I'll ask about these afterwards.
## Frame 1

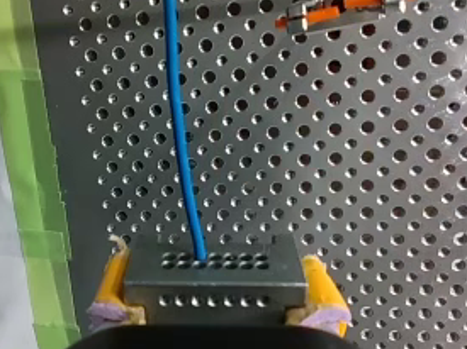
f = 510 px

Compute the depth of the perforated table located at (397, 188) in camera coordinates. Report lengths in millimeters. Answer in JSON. {"result_mm": 349}
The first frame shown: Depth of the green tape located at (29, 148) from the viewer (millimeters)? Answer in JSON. {"result_mm": 381}
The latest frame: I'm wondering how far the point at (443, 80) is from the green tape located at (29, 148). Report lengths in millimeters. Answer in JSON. {"result_mm": 290}
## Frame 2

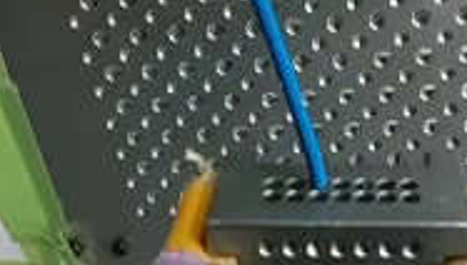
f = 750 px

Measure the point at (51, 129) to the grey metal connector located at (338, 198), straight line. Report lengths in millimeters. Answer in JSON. {"result_mm": 337}
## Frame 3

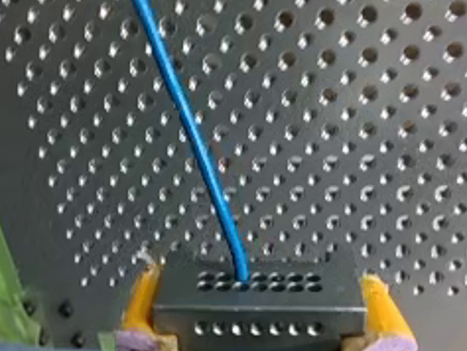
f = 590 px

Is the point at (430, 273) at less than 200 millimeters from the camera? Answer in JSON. {"result": false}
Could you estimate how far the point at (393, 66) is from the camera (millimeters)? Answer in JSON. {"result_mm": 296}
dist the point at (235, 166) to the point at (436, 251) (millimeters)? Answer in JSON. {"result_mm": 130}
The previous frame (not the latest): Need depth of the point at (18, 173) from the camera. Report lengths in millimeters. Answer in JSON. {"result_mm": 456}
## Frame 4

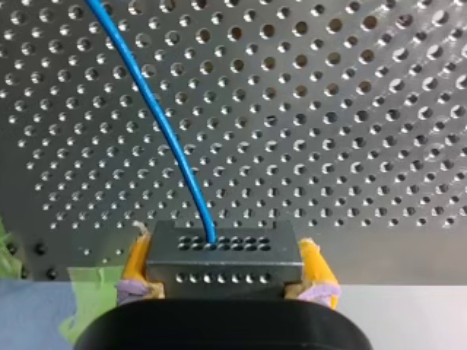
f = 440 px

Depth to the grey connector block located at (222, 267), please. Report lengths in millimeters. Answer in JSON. {"result_mm": 113}
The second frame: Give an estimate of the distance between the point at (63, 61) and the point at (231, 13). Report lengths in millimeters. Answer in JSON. {"result_mm": 96}
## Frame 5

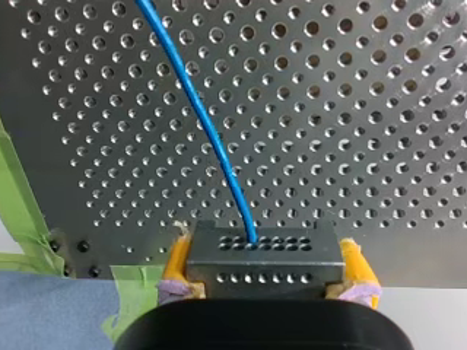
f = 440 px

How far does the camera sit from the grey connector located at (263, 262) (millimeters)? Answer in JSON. {"result_mm": 113}
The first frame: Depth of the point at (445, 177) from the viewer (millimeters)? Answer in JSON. {"result_mm": 339}
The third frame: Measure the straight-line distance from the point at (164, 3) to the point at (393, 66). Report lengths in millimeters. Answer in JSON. {"result_mm": 118}
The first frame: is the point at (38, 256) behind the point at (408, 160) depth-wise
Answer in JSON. {"result": true}
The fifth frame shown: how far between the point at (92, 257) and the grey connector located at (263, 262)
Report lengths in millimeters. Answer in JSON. {"result_mm": 335}
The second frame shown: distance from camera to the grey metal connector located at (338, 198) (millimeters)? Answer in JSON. {"result_mm": 113}
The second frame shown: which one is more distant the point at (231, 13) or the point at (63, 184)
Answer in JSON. {"result": "point at (63, 184)"}
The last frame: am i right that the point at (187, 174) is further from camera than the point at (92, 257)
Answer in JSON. {"result": false}
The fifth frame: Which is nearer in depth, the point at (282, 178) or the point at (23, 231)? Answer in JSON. {"result": "point at (282, 178)"}
